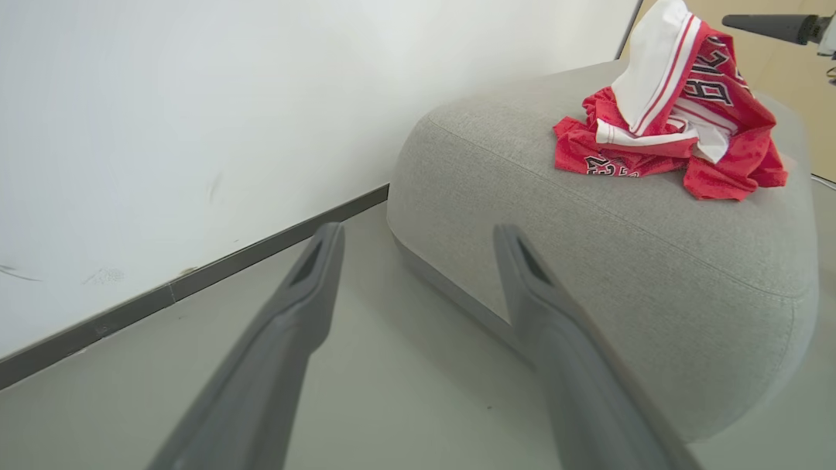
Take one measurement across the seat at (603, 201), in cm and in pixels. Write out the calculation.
True span: about 50.8 cm
Edge pixels: (434, 109), (817, 317)
Span in pixels = sqrt((817 - 434)^2 + (317 - 109)^2) = 436 px
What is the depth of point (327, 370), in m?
0.556
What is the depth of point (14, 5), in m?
0.333
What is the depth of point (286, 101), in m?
0.607
